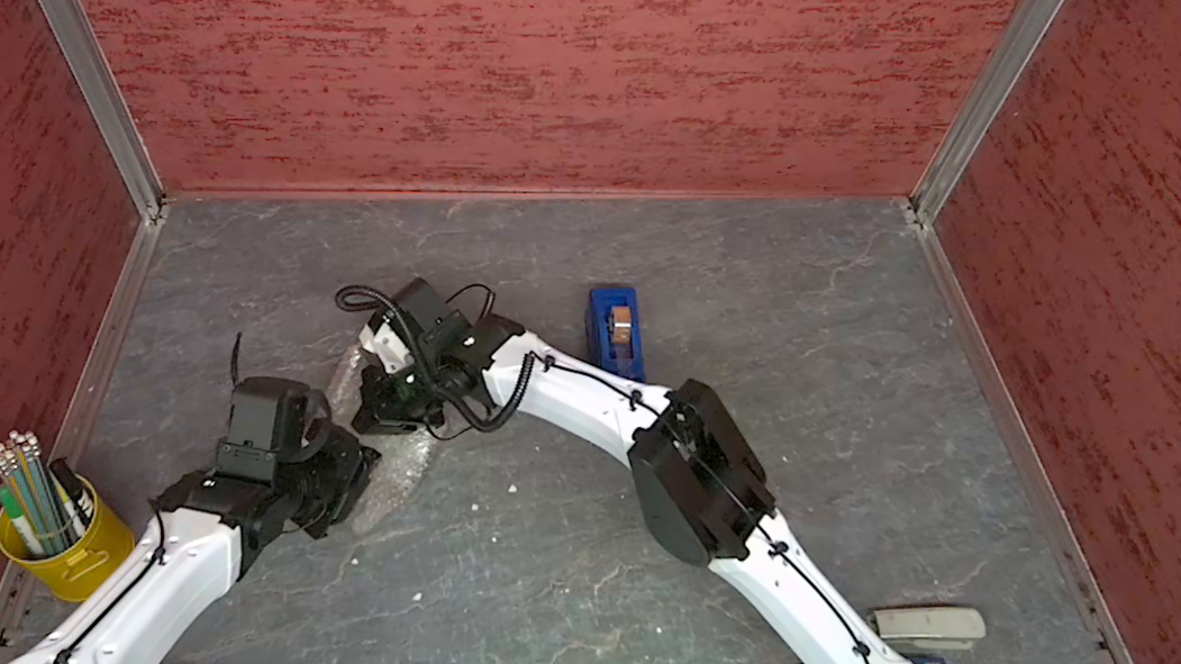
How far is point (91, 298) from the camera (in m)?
1.11
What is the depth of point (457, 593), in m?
0.86
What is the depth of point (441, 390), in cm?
77.6
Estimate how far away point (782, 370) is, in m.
1.05
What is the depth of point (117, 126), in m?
1.14
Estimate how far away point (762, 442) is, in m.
0.99
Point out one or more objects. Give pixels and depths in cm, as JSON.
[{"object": "clear bubble wrap sheet", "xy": [400, 457], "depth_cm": 93.6}, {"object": "bundle of pencils", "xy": [51, 510], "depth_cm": 80.4}, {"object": "blue tape dispenser", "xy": [617, 335], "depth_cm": 100.4}]
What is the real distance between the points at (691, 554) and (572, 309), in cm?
48.8
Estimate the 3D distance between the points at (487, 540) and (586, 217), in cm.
51.7
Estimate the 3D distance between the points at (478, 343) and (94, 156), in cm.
67.1
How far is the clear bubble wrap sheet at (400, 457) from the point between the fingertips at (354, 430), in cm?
7.2
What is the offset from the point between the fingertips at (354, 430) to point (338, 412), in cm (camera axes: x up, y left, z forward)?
2.2, 1.9, -0.1
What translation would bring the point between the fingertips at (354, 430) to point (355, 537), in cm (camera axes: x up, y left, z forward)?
-10.0, -1.7, -8.4
